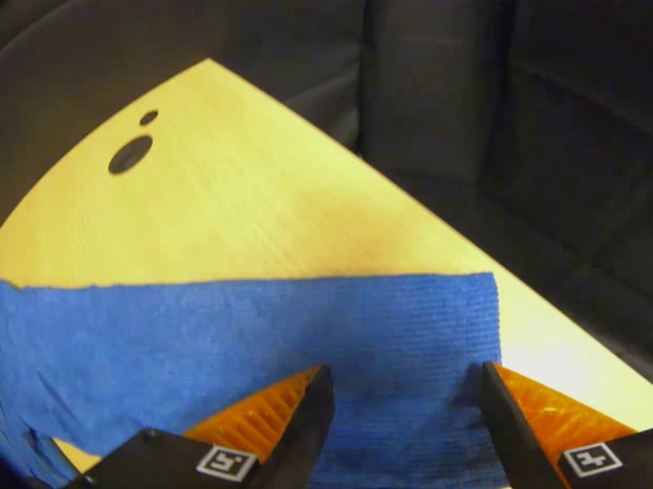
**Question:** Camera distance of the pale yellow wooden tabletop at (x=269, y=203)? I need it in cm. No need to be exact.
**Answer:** 22 cm.

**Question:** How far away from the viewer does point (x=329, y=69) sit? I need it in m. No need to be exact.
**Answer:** 0.55 m.

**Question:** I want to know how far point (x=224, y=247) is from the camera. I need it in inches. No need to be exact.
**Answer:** 8 in.

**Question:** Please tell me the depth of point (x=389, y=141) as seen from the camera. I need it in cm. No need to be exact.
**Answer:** 67 cm.

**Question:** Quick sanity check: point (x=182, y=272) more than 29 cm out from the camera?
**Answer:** No.

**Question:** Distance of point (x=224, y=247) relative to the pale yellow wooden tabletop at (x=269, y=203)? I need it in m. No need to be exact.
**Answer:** 0.04 m.

